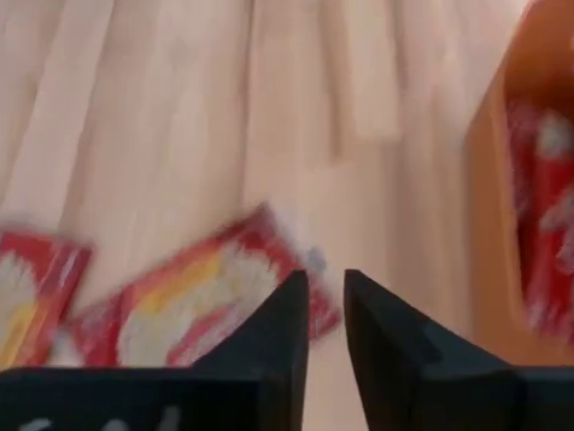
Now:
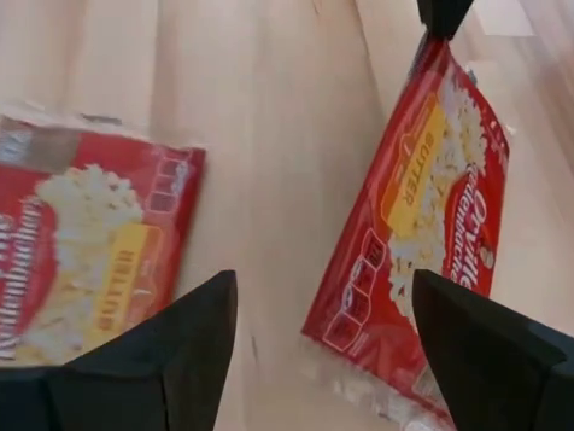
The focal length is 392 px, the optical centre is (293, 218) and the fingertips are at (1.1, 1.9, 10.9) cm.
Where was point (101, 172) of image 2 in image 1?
[13, 261]
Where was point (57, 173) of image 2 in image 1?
out of view
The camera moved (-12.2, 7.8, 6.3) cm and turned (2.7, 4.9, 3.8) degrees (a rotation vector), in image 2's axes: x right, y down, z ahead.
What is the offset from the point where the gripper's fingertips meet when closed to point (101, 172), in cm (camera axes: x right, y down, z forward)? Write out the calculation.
Match in image 1: (13, 261)
Lens distortion: small
Without the rotation = (13, 261) rotated by (-2.7, -4.9, -3.8) degrees = (-39, 305)
Disparity in x = -39 - 101 = -140 px
Pixels from centre = -39 - 293 = -332 px
Depth = (focal length * move right - pixels from centre * move ahead) / disparity = (392 * (-12.2) - (-332) * 6.3) / (-140) = (-4782.4 - (-2091.6)) / (-140) = -2690.8 / (-140) = 19.2 cm
Right of the camera = (x - centre x) * depth / focal length = (101 - 293) * 19.2 / 392 = -9.4 cm
Down from the camera = (y - centre y) * depth / focal length = (172 - 218) * 19.2 / 392 = -2.3 cm
Offset = (right, down, depth) - fingertips = (-9.4, -2.3, 19.2) - (1.1, 1.9, 10.9) = (-10.5, -4.2, 8.3) cm
Between the fingers? no
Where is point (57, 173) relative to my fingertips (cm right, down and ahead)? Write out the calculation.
Match in image 1: out of view, so can't triangulate
Estimated depth ≈ 18.3 cm
Right of the camera = (x - centre x) * depth / focal length = (57 - 293) * 18.3 / 392 = -11.0 cm
Down from the camera = (y - centre y) * depth / focal length = (173 - 218) * 18.3 / 392 = -2.1 cm
Offset = (right, down, depth) - fingertips = (-11.0, -2.1, 18.3) - (1.1, 1.9, 10.9) = (-12.1, -4.0, 7.4) cm
Between the fingers? no
